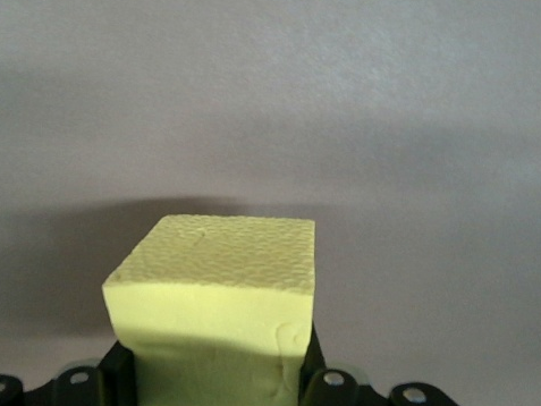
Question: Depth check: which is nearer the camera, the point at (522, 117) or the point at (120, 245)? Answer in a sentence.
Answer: Between the point at (522, 117) and the point at (120, 245), the one that comes first in depth is the point at (120, 245).

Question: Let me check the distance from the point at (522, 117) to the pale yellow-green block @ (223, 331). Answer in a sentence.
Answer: As the crow flies, the point at (522, 117) to the pale yellow-green block @ (223, 331) is 21.7 centimeters.

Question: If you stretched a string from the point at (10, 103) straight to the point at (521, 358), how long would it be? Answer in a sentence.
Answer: The 3D distance between the point at (10, 103) and the point at (521, 358) comes to 33.5 centimeters.

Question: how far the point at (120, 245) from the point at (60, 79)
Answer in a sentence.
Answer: The point at (120, 245) and the point at (60, 79) sit about 8.0 centimeters from each other.

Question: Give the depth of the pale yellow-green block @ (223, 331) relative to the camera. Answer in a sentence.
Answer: The distance from the camera to the pale yellow-green block @ (223, 331) is 11.9 centimeters.

